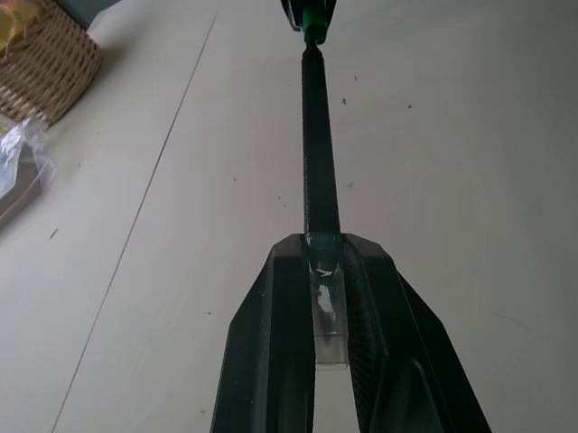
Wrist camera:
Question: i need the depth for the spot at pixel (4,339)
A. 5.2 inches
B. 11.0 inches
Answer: B.

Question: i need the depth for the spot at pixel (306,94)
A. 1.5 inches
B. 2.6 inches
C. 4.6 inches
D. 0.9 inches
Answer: C.

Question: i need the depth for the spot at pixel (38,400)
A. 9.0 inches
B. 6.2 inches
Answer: A.

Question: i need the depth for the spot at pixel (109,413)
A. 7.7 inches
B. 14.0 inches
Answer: A.

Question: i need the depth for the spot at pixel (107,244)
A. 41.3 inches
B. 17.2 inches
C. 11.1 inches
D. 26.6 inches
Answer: C.

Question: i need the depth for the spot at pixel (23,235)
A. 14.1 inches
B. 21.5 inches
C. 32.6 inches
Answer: A.

